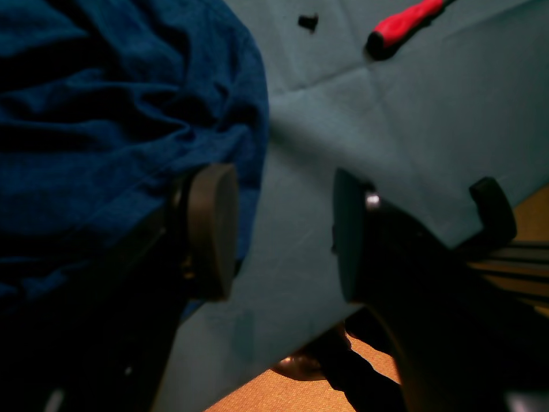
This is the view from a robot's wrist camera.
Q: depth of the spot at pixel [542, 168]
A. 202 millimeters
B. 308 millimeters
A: B
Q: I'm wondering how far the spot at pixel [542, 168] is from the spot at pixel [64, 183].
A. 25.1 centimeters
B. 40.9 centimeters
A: B
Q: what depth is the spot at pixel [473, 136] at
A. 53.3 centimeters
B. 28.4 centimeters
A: B
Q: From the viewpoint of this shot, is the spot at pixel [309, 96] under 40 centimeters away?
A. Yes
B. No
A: A
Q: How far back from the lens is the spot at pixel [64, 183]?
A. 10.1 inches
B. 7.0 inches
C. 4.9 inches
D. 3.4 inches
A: B
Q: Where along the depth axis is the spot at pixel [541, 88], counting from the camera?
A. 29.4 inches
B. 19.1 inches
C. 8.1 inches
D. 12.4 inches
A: D
